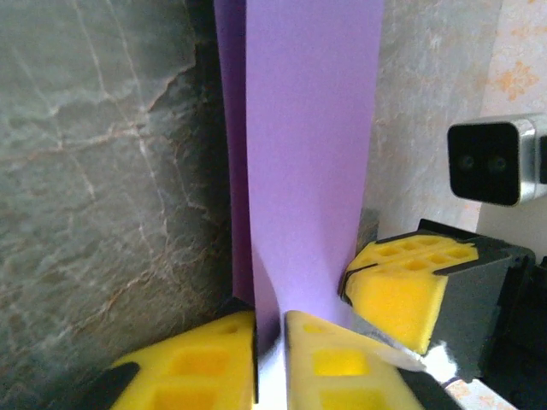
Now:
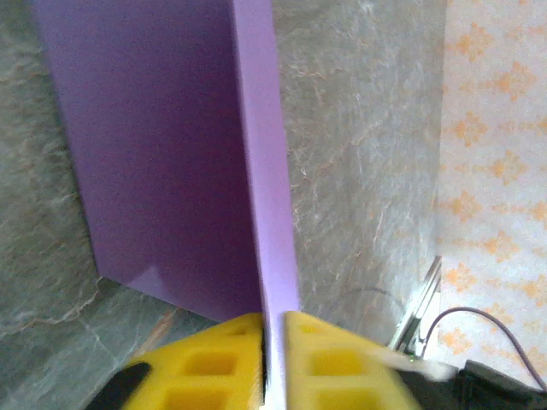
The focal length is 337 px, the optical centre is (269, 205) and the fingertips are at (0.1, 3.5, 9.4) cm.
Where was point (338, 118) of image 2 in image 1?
[392, 168]
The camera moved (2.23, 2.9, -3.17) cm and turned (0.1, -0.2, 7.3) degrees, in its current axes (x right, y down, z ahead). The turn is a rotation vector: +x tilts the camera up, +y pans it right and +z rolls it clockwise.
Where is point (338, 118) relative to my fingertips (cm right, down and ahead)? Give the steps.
In image 1: (392, 168)
Lens distortion: small
Without the rotation = (392, 168) rotated by (-0.1, 0.2, -7.3) degrees = (388, 153)
Parallax in x = 388 − 338 = 50 px
Pixels from centre = 388 − 269 = 119 px
Depth = (focal length × move right − pixels from centre × move ahead) ÷ parallax = (337 × 2.23 − 119 × (-3.17)) ÷ 50 = (751.51 − (-377.23)) ÷ 50 = 1128.74 ÷ 50 = 22.6 cm
Right of the camera = (x − centre x) × depth ÷ focal length = (338 − 269) × 22.6 ÷ 337 = 4.6 cm
Down from the camera = (y − centre y) × depth ÷ focal length = (118 − 205) × 22.6 ÷ 337 = -5.8 cm
Offset = (right, down, depth) − fingertips = (4.6, -5.8, 22.6) − (0.1, 3.5, 9.4) = (4.5, -9.3, 13.2) cm
Is that point where the fingertips would close? no
